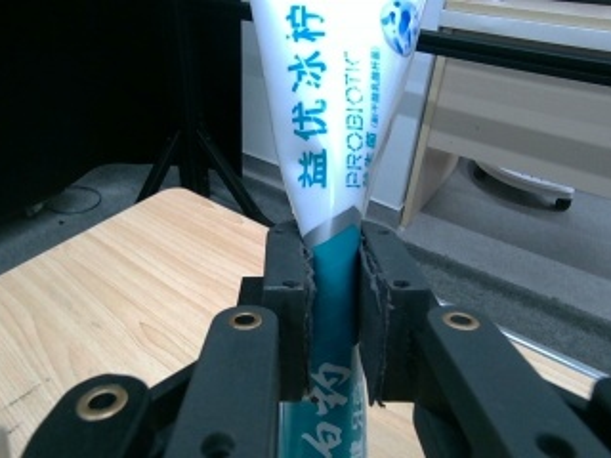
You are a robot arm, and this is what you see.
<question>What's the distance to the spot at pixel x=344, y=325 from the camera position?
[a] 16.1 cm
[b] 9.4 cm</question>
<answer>[b]</answer>
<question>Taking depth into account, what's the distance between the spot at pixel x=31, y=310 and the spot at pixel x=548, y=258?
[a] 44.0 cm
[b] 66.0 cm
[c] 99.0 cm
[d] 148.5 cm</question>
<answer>[d]</answer>
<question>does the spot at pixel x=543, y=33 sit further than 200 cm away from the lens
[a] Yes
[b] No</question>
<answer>[b]</answer>
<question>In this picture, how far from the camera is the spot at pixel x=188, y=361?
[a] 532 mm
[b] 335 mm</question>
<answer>[b]</answer>
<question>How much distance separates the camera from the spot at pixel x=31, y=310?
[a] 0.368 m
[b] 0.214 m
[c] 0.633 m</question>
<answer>[a]</answer>
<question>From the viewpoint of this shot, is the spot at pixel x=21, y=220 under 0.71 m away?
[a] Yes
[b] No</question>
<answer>[b]</answer>
